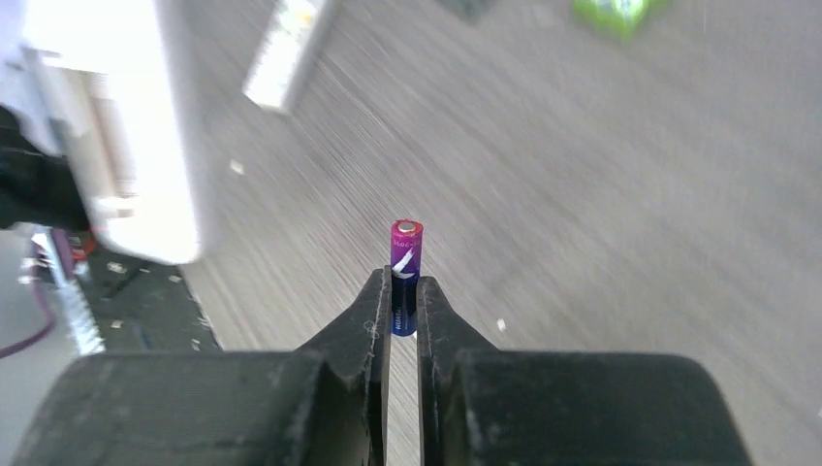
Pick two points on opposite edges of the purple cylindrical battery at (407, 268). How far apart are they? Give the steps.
Physical size ≈ 3.9 cm
Endpoints: (407, 219), (407, 335)
Size in pixels = 335 - 219 = 116 px
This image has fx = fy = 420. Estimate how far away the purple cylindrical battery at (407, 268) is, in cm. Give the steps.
Distance = focal length × physical size / size in pixels = 420 × 3.9 / 116 = 14.1 cm
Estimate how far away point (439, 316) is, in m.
0.101
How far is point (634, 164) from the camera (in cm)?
28.2
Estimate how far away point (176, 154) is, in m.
0.147
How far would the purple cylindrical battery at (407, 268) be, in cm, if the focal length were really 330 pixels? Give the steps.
Distance = focal length × physical size / size in pixels = 330 × 3.9 / 116 = 11.1 cm
